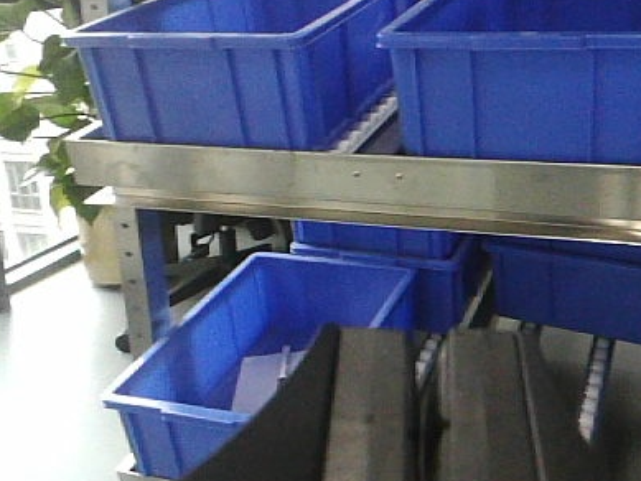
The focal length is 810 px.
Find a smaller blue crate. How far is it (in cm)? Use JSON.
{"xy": [231, 317], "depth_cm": 149.3}
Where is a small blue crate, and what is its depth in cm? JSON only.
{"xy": [536, 56], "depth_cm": 89.0}
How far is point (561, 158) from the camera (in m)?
0.950
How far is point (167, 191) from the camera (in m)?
1.118
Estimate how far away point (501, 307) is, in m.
1.587
